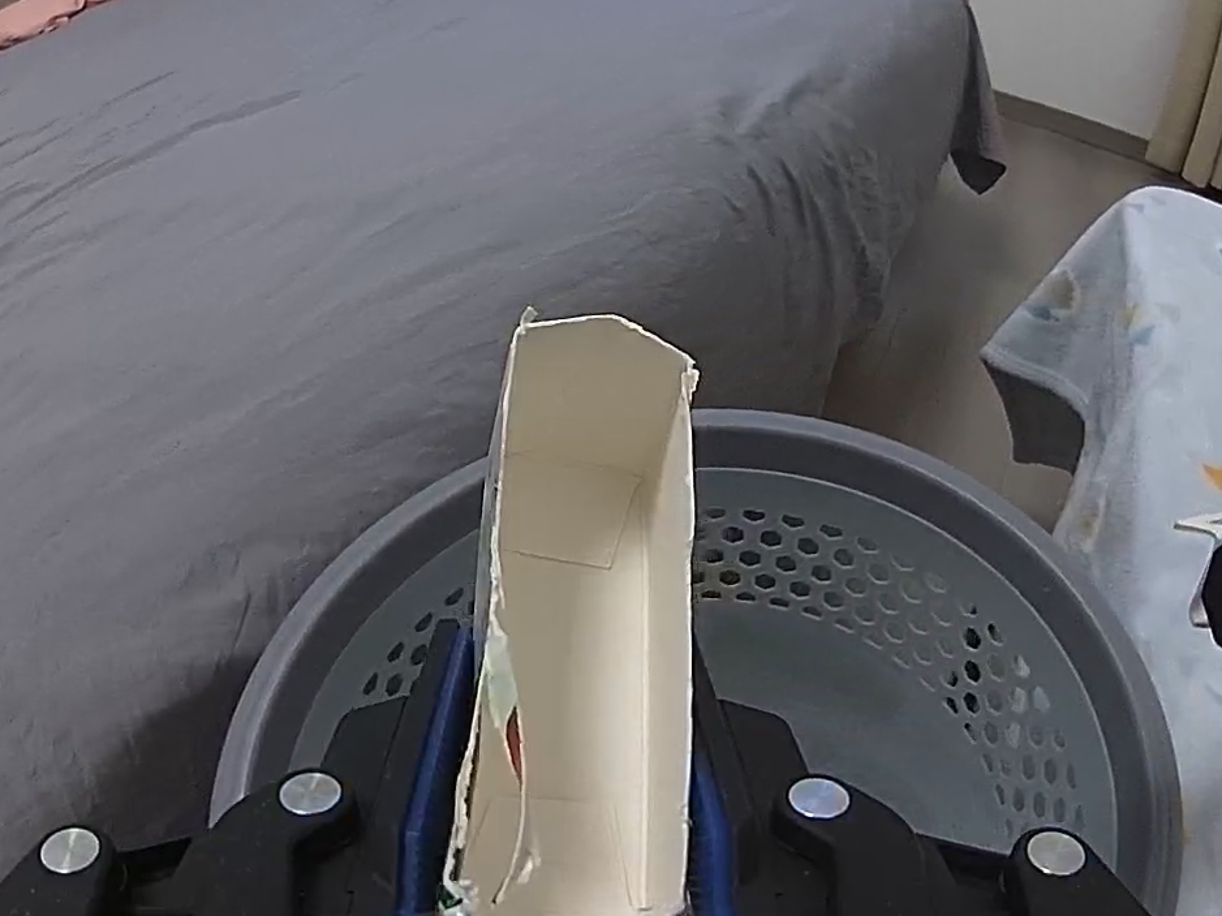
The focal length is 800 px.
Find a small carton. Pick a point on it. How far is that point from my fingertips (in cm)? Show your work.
Where the fingertips would meet: pixel (562, 652), depth ~ 13.1 cm
Small carton: pixel (572, 821), depth ~ 8.1 cm
Ahead = object depth - fingertip depth = 8.1 - 13.1 = -5.0 cm
Right of the fingertips ~ 0.1 cm
Down from the fingertips ~ 0.7 cm
Straight-line distance = sqrt(ahead**2 + right**2 + down**2) = sqrt((-5.0)**2 + 0.1**2 + 0.7**2) = 5.0 cm
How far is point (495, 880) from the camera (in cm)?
7.7
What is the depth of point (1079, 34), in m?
1.419
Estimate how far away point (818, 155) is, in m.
0.518
